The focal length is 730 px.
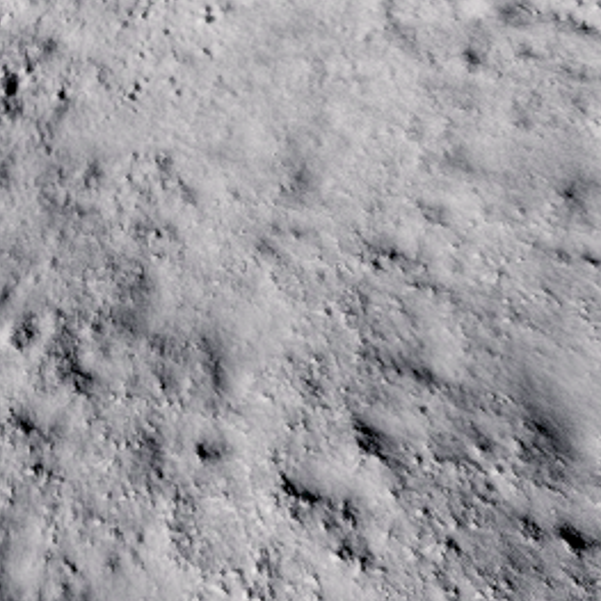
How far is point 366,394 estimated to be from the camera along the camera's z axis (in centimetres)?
951

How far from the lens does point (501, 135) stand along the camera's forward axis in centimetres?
1264

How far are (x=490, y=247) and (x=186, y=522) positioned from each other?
578 centimetres

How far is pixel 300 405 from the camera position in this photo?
9.50 metres

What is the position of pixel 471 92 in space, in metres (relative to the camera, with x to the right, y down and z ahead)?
(2.85, -3.63, 13.52)

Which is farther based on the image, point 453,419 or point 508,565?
point 453,419

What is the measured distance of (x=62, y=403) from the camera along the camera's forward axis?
997cm

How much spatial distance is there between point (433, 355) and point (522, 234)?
8.32 feet

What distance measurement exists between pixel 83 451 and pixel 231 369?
90.5 inches

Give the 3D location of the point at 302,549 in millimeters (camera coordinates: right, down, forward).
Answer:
(-35, 2742, 8162)

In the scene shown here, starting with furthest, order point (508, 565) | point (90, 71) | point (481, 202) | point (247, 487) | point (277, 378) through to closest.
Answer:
point (90, 71) → point (481, 202) → point (277, 378) → point (247, 487) → point (508, 565)

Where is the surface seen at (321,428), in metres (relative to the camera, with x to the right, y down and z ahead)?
(0.18, 1.59, 9.22)

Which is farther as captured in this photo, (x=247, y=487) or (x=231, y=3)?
(x=231, y=3)

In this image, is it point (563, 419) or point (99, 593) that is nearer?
point (99, 593)

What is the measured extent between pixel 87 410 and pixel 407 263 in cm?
505

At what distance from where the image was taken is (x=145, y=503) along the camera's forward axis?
28.8 feet

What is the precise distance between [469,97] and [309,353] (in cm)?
608

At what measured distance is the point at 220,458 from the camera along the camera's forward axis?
358 inches

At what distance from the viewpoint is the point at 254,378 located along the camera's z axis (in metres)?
9.91

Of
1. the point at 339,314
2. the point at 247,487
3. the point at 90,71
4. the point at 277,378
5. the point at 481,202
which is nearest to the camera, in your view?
the point at 247,487

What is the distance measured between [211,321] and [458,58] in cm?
722

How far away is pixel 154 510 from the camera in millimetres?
8708

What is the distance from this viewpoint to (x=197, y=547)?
832cm
